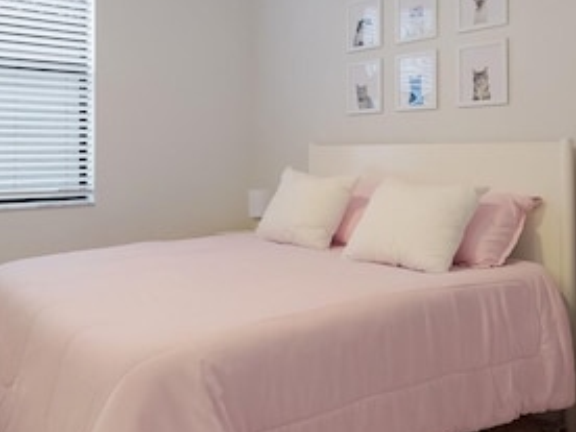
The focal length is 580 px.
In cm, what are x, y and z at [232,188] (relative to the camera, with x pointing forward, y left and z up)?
(394, 40, 20)

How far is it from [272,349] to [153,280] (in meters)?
0.65

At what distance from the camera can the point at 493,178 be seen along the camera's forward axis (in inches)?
108

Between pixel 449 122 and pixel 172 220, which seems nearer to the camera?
pixel 449 122

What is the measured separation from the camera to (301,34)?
3616 millimetres

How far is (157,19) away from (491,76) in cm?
193

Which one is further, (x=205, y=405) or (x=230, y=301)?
(x=230, y=301)

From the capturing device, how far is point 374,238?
2.53 metres

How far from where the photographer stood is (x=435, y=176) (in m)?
2.93

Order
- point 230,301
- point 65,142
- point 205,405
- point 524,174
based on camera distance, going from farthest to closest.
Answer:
point 65,142 → point 524,174 → point 230,301 → point 205,405

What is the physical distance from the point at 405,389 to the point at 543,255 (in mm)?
1101

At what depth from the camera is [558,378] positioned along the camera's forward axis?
2367mm

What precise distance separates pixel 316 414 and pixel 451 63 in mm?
1967

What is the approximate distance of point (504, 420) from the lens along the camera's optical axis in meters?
2.17

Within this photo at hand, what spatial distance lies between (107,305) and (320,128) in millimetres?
2162

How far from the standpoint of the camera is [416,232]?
244cm

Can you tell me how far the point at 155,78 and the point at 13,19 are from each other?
0.91 meters

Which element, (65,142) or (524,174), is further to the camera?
(65,142)

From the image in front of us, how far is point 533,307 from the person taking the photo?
93.4 inches

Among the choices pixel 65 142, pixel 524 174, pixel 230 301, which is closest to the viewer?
pixel 230 301

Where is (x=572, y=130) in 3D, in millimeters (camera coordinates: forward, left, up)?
(2596, -1149, 373)

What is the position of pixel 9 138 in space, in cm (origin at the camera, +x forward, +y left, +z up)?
(293, 154, 42)

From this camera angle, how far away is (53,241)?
3.11m
